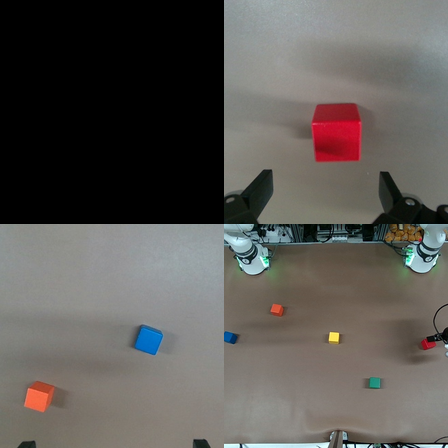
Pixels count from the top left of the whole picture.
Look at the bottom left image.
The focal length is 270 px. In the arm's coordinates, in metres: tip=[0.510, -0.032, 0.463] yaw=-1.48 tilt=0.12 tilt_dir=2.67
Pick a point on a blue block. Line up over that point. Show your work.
Blue block: at (149, 340)
Spot straight below the gripper: (138, 329)
Gap right in the picture ≈ 0.024 m
Gap up in the picture ≈ -0.015 m
Picture right, in the arm's axes = (cos(yaw), sin(yaw)) = (cos(-1.48), sin(-1.48)) = (0.091, -0.996)
Picture up, in the arm's axes = (-sin(yaw), cos(yaw)) = (0.996, 0.091)
Move = gap right × picture right + gap up × picture up = 0.024 × (0.091, -0.996) + (-0.015) × (0.996, 0.091) = (-0.013, -0.025) m
Target = tip + move = (0.510, -0.032) + (-0.013, -0.025) = (0.497, -0.057) m
Distance to move = √((-0.013)² + (-0.025)²) = 0.028 m
Lined up before the move (within 0.02 m)? 0.028 ≥ 0.02, so no
